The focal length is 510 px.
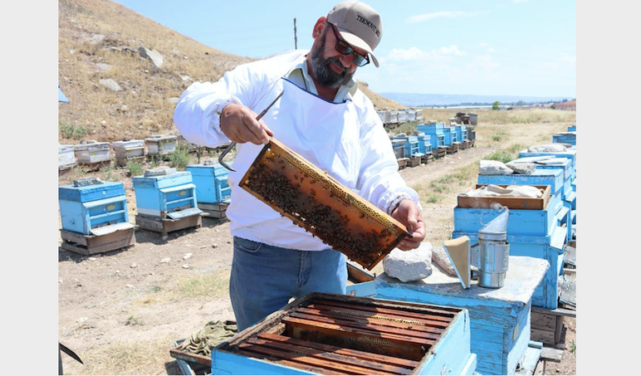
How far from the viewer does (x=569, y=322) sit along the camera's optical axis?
486 centimetres

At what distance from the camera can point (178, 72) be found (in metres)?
24.2

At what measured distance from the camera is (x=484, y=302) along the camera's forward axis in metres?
2.86

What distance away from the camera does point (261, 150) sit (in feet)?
6.16

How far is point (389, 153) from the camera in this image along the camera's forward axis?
2.34 metres

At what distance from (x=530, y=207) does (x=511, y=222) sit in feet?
0.66

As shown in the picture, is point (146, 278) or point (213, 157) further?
point (213, 157)

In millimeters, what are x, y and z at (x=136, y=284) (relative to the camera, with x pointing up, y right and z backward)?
(-1170, -2235, -6171)

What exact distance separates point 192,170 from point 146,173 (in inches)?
36.1

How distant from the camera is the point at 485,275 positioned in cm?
295

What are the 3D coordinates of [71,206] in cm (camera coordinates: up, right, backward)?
(-25, -336, -685)

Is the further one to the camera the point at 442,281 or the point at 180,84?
the point at 180,84

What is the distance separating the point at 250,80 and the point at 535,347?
283 cm

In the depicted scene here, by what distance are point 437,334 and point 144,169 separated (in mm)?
10824

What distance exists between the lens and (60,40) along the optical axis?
80.1 feet

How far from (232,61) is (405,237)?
30.6 meters

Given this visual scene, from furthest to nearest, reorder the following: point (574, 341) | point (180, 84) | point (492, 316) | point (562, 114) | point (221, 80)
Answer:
point (562, 114), point (180, 84), point (574, 341), point (492, 316), point (221, 80)

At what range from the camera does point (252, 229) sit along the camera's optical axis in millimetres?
2134

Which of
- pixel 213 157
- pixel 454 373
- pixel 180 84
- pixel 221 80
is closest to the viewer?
pixel 454 373

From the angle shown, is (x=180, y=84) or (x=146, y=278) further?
(x=180, y=84)

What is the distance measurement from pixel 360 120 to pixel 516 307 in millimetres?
1390

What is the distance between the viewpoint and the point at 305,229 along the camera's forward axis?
2073mm

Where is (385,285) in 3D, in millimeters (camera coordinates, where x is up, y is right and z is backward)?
(-600, 402, -3134)
